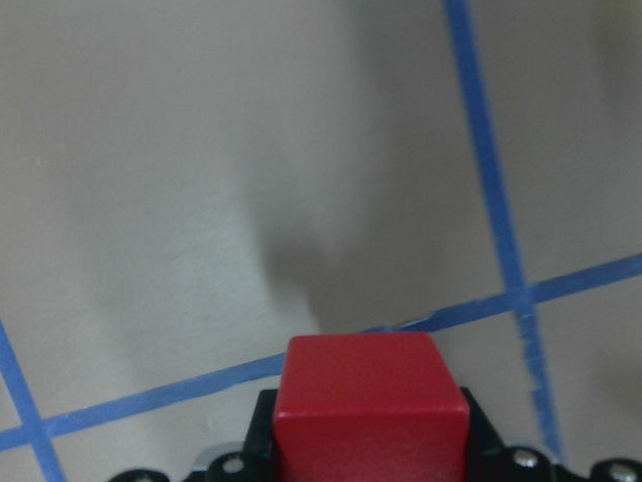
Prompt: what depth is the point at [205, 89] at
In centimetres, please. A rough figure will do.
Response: 21 cm

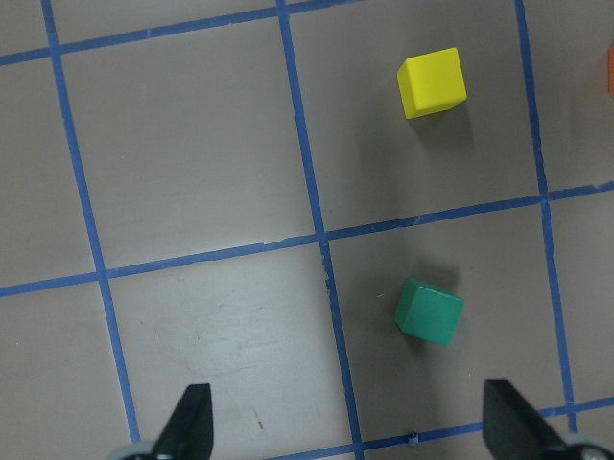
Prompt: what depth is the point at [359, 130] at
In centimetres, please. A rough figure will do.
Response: 47 cm

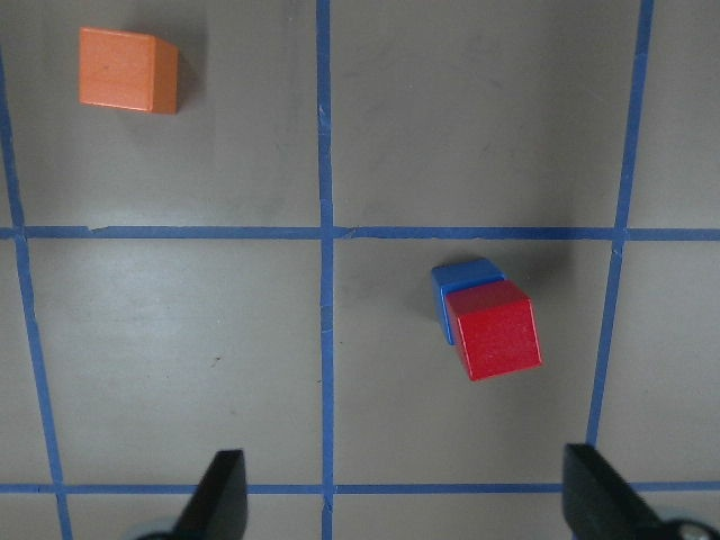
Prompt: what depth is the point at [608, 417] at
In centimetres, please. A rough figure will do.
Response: 47 cm

